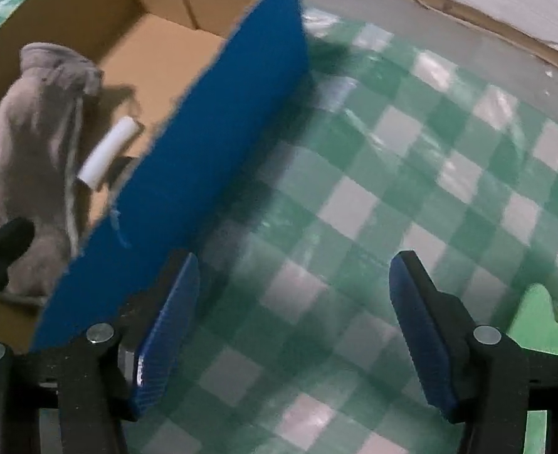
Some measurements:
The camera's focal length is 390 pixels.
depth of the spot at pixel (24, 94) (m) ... 0.24
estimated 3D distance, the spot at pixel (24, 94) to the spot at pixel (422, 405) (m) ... 0.37
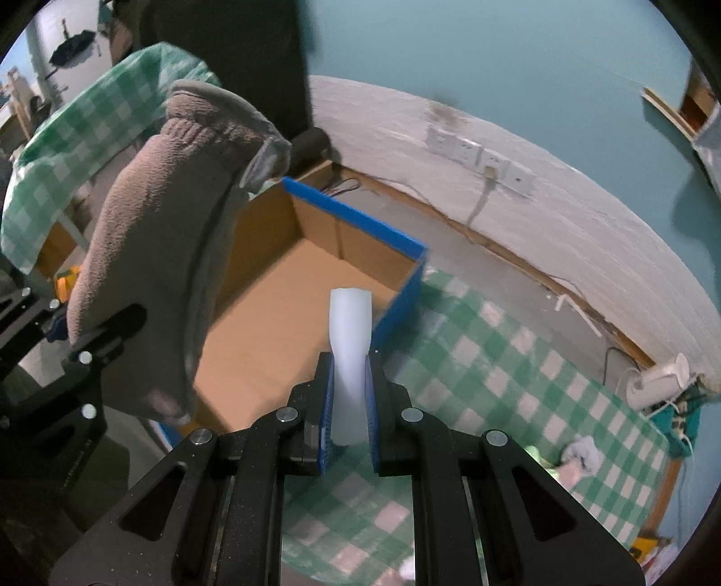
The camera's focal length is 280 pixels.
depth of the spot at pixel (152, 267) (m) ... 0.11
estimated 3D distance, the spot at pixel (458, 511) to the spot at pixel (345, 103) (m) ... 1.04
